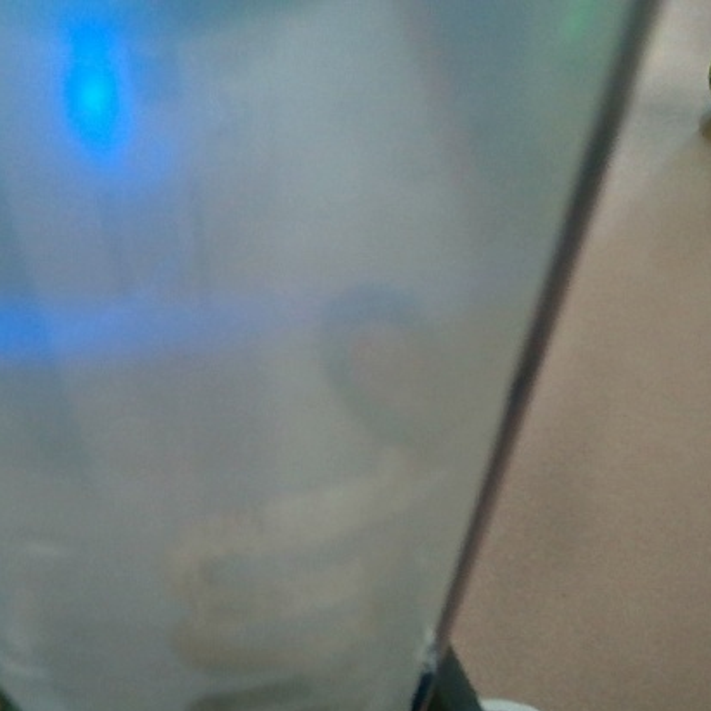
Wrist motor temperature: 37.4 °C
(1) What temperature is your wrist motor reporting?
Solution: My wrist motor is reporting 37.4 °C.
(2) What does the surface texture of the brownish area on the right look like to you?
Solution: It looks fairly plain, with a fine, grainy speckle.
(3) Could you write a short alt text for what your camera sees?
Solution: A blurry close-up of a hazy, shiny panel with a blue glow, next to a plain brownish surface.
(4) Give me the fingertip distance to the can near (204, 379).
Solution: The straight-line distance between the gripper tips and the can near (204, 379) is 78 mm.
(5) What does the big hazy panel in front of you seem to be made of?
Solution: It seems to be made of glass or clear plastic.
